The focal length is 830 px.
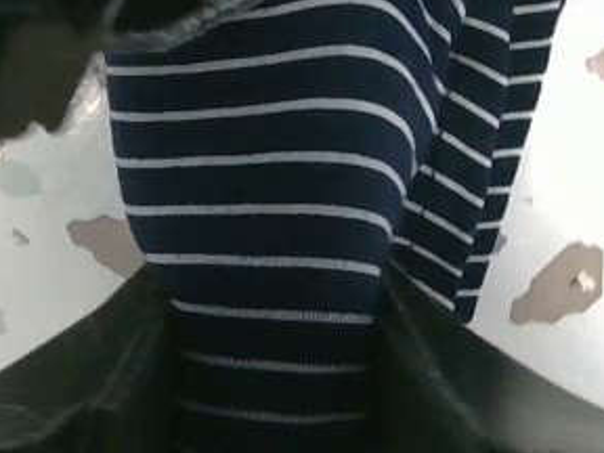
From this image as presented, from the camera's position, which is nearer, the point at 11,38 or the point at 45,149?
the point at 11,38

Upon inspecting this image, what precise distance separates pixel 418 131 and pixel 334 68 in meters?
0.020

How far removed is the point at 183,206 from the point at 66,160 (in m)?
0.054

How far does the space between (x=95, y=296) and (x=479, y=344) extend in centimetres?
8.9

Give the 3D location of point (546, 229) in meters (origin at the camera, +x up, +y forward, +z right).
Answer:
(0.000, 0.157, 0.046)

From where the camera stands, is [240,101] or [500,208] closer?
[240,101]

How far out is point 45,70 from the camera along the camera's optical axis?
47 millimetres

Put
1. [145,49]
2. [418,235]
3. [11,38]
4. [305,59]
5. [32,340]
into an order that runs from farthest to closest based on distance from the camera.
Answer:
[32,340], [418,235], [305,59], [145,49], [11,38]

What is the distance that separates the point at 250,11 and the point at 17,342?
9.6 centimetres

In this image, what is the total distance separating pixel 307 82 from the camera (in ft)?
0.349

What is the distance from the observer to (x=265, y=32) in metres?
0.104

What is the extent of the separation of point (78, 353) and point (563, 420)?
0.171 ft

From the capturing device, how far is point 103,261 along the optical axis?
0.162 metres

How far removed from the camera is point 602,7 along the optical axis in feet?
0.488

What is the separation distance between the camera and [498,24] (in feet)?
0.441

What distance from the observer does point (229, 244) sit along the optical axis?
0.113m

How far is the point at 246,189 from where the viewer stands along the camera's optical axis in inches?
4.36

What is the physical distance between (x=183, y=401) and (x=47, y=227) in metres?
0.058

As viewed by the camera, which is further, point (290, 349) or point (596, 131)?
point (596, 131)

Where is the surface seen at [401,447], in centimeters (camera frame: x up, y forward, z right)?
(-2.6, 10.1, 1.2)

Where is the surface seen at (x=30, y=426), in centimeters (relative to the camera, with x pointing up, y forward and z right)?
(-1.7, 7.0, -2.3)

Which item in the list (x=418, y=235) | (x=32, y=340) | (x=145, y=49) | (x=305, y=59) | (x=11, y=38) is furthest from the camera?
(x=32, y=340)

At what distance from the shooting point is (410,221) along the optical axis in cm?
13.9
